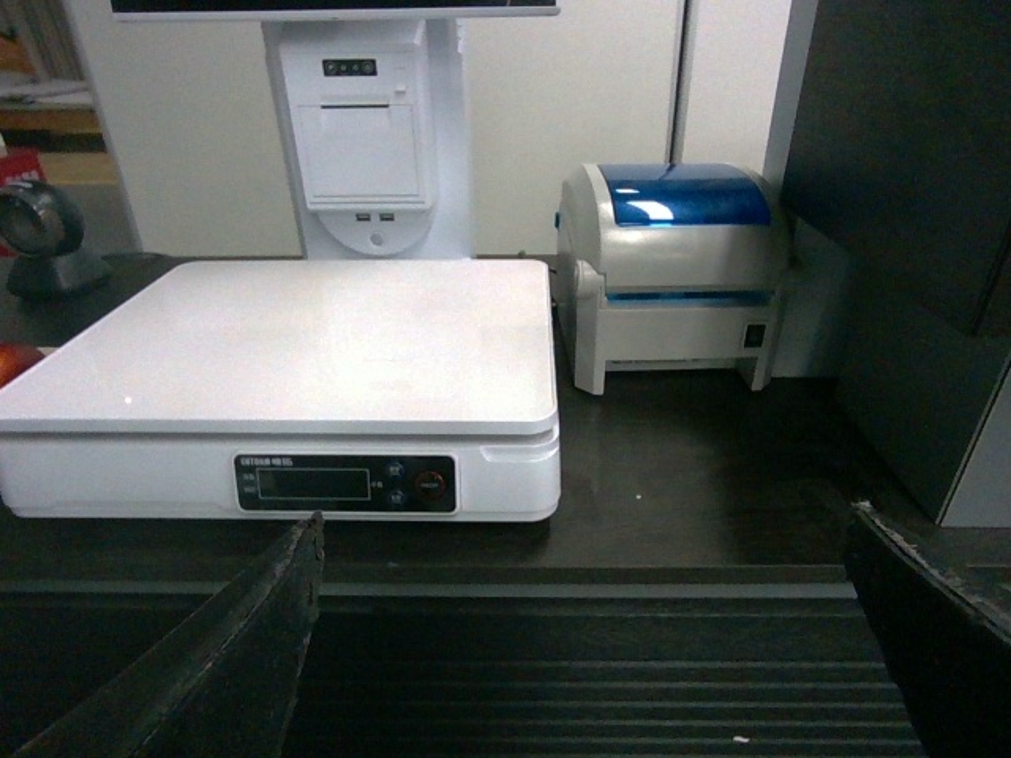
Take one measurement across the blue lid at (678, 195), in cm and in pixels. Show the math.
True size ≈ 12.0 cm
Edge pixels: (612, 195), (763, 195)
Apparent size = 763 - 612 = 151 px
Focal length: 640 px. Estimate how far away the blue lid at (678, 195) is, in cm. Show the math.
Distance = focal length * true size / apparent size = 640 * 12.0 / 151 = 50.9 cm
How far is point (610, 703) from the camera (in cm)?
43.5
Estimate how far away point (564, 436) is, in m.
0.507
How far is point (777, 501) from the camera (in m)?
0.438
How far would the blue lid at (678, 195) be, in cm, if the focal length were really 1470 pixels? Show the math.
Distance = focal length * true size / apparent size = 1470 * 12.0 / 151 = 116.8 cm
